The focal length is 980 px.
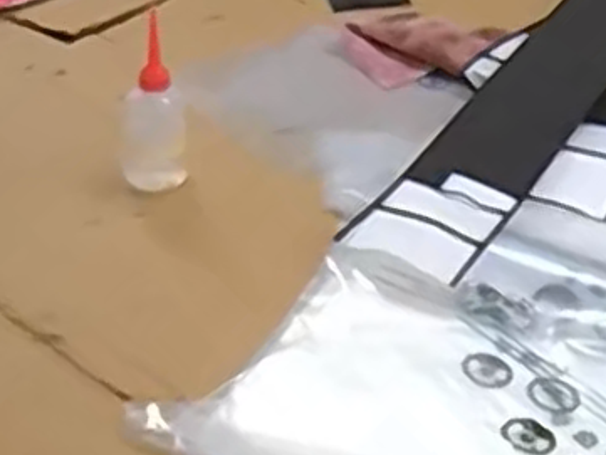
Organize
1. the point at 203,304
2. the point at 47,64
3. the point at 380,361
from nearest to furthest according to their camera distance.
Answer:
the point at 380,361
the point at 203,304
the point at 47,64

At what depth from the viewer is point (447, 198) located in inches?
34.88

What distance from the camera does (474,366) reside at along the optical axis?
0.758 metres

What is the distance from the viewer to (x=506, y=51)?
43.43 inches

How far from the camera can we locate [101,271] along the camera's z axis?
849 mm

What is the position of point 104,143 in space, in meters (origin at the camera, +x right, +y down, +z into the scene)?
(-0.195, -0.082, 0.955)

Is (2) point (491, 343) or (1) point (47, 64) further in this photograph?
(1) point (47, 64)

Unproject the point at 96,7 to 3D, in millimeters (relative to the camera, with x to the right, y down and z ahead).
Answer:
(-256, -276, 1194)

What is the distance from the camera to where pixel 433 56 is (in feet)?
3.639

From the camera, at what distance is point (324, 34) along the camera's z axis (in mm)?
1167

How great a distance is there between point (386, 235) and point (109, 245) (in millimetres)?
239

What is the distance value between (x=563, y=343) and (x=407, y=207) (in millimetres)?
164

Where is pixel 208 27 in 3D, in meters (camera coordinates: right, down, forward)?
(-0.112, -0.241, 1.175)

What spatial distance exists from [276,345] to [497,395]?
0.509ft

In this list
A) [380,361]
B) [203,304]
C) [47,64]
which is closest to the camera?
[380,361]

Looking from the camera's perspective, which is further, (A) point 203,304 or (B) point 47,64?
(B) point 47,64

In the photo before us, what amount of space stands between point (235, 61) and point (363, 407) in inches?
20.45

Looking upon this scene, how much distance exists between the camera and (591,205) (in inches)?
35.84

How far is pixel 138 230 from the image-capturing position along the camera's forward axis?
0.880 meters

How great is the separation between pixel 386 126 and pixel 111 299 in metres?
0.355

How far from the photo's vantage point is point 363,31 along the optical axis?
1.152 meters

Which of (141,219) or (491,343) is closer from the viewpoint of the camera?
(491,343)
